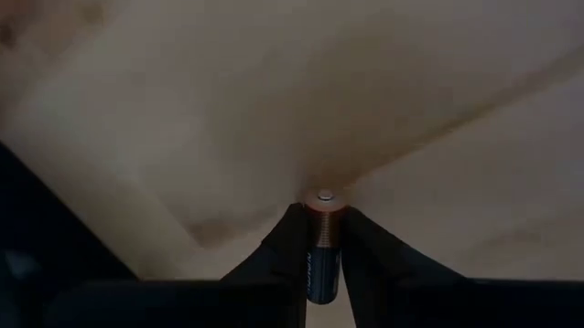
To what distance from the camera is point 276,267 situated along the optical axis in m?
0.06

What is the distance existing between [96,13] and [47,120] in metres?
0.05

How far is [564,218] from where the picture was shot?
0.346ft

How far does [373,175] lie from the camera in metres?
0.11

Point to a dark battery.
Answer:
(321, 246)

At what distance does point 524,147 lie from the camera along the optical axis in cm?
9.7

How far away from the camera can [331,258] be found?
0.10m

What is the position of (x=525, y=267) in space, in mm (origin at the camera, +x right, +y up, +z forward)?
(93, -41, 116)

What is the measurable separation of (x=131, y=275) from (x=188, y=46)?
0.11 metres

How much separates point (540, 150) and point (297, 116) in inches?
3.22

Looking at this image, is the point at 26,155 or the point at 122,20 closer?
the point at 122,20

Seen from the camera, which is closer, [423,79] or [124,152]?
[423,79]

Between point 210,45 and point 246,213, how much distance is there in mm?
65

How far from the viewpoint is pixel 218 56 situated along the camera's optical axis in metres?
0.10

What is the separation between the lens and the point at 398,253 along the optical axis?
0.221 ft

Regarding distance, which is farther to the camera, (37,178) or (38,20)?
(37,178)

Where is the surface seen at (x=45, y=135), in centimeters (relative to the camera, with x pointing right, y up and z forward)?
(-10.0, 1.2, 12.0)

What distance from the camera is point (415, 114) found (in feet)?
0.32
